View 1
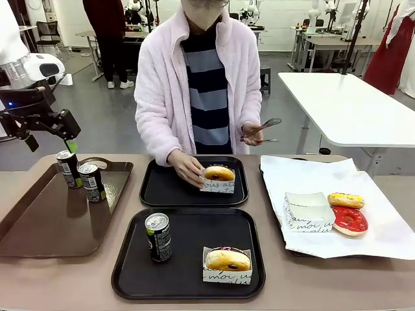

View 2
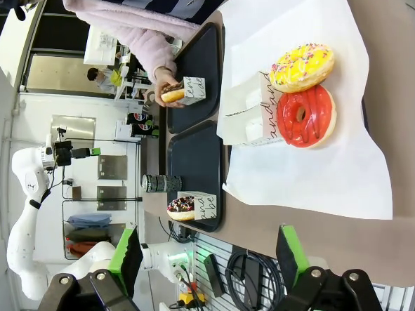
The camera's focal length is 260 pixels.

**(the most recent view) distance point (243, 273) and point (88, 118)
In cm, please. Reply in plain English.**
Roughly 345.5 centimeters in a straight line.

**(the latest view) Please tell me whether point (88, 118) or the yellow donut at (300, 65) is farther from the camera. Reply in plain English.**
It would be point (88, 118).

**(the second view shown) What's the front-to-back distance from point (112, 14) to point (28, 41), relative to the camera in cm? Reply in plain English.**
Close to 228.5 centimeters.

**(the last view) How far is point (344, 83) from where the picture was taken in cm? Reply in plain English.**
Roughly 27.2 centimeters.

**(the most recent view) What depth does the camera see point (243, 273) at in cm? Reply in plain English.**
The camera is 64.9 centimeters from point (243, 273).

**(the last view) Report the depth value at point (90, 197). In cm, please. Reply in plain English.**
Estimated at 336.1 centimeters.

